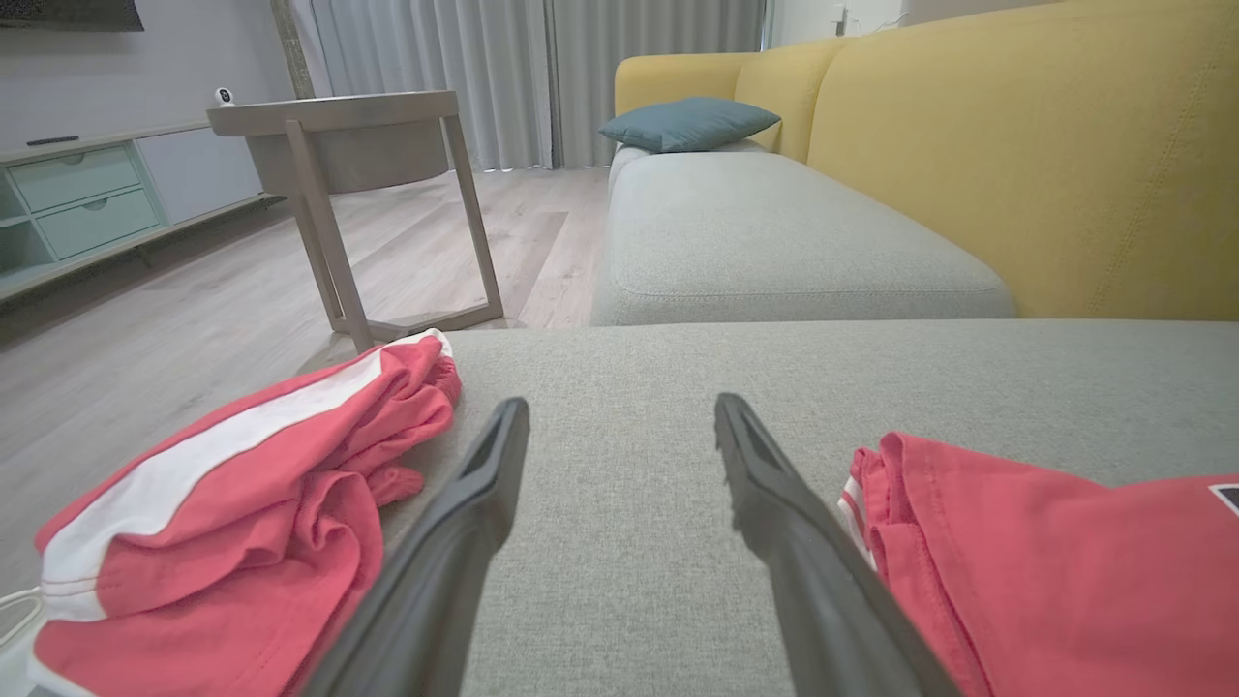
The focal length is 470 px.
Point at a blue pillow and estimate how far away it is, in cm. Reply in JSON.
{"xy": [688, 122], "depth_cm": 156.1}
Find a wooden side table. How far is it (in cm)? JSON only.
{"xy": [340, 144], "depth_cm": 81.3}
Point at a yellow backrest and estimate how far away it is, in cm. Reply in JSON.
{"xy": [1044, 144], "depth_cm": 59.8}
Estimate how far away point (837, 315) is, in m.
0.599
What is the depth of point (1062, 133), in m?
0.572
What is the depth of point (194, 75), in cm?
220.4
